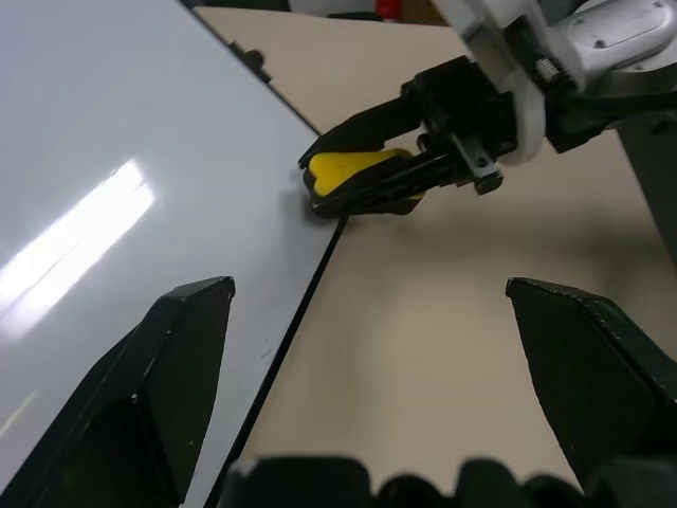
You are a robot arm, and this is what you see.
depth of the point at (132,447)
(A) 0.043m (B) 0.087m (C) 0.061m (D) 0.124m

(C)

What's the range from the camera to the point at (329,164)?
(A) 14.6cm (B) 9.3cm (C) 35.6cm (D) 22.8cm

(D)

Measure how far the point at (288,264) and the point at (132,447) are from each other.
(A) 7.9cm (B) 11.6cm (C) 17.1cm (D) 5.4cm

(C)

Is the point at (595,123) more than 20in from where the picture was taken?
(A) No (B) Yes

(A)

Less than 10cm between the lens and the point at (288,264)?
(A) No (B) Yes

(A)

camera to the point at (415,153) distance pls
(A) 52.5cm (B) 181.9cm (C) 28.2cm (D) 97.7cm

(C)

